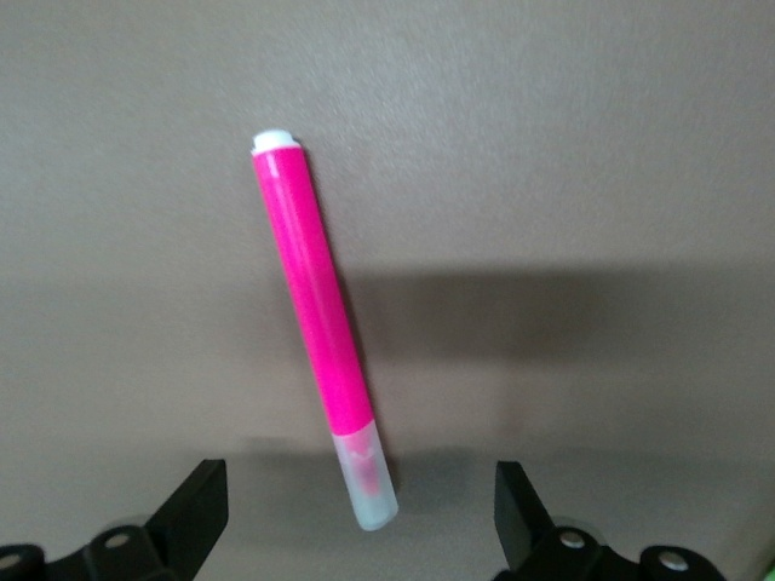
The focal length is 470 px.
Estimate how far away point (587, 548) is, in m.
0.101
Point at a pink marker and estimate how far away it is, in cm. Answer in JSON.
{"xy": [279, 156], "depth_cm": 13.7}
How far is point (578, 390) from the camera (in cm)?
14.9
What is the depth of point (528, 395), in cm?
15.2
